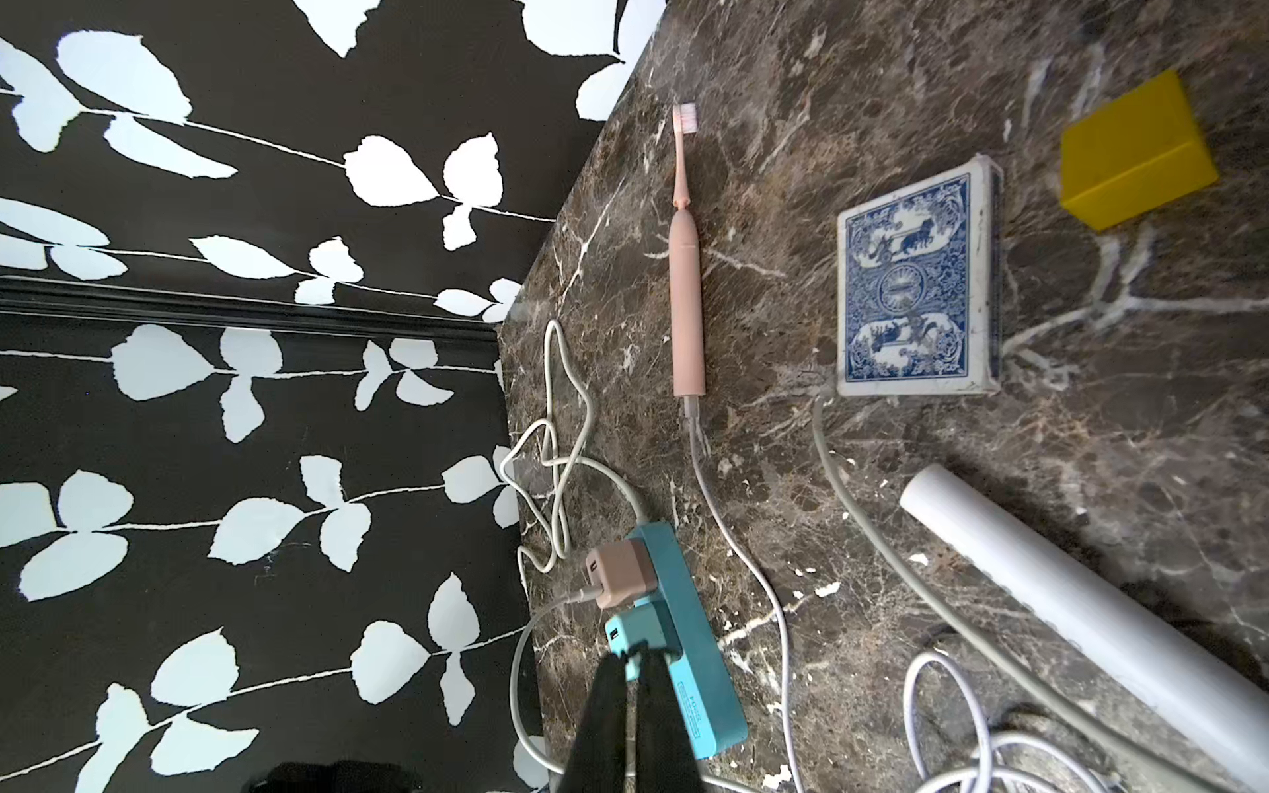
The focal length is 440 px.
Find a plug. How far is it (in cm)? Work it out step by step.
Position in the image: (618, 563)
Endpoints: (591, 582), (651, 562)
Size in pixels = sqrt((651 - 591)^2 + (582 - 562)^2) = 63 px
Actual size: about 5.0 cm
Distance from the camera = focal length * actual size / size in pixels = 440 * 5.0 / 63 = 34.9 cm
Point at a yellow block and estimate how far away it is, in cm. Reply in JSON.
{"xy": [1134, 152], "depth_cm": 14.1}
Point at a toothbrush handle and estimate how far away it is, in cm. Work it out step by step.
Position in the image: (685, 243)
Endpoints: (682, 209), (689, 395)
Size in pixels = sqrt((689 - 682)^2 + (395 - 209)^2) = 186 px
Actual size: about 13.6 cm
Distance from the camera = focal length * actual size / size in pixels = 440 * 13.6 / 186 = 32.2 cm
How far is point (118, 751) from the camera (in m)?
0.485
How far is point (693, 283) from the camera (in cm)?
34.4
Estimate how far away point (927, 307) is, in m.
0.199
